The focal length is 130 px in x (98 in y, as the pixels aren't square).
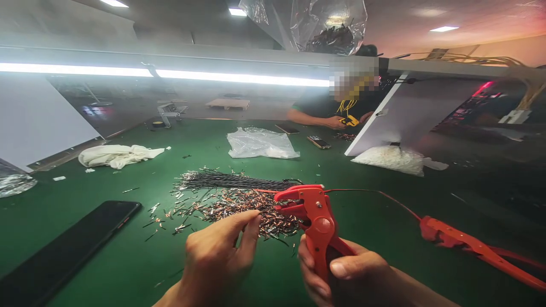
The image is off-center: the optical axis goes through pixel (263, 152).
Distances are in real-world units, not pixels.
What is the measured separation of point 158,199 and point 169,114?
0.561m

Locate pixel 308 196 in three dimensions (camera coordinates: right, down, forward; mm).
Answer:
(59, 77, 176)

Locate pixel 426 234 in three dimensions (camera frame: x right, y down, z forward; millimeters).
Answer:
(316, 211, 261)

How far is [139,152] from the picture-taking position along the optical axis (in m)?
0.428

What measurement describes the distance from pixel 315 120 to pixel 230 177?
642mm

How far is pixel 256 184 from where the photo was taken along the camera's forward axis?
351mm

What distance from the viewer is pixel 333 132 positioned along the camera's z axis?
75.4 centimetres

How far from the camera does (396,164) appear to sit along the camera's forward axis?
43.3 cm

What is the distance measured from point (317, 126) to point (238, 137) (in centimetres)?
54.5

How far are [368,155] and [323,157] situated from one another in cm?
14.6

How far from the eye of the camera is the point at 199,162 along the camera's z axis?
44.6cm

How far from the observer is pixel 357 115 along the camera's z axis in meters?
0.684

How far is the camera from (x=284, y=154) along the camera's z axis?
1.580 feet

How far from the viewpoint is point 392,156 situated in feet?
1.436

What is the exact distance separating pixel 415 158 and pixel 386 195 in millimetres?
209

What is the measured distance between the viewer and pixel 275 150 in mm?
478

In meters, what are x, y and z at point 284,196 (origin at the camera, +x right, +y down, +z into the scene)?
(0.027, 0.077, 0.176)
